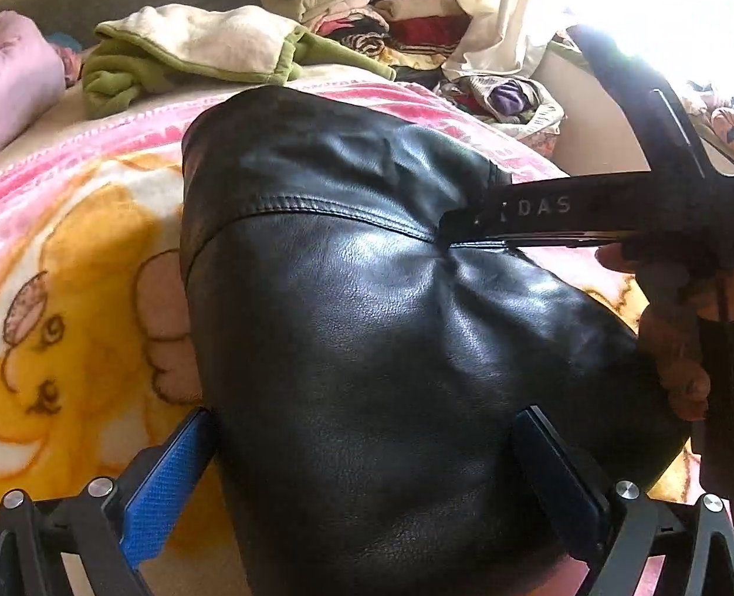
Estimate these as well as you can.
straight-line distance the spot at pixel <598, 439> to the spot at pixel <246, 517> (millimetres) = 129
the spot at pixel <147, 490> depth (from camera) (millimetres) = 66
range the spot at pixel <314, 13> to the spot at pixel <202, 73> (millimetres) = 886
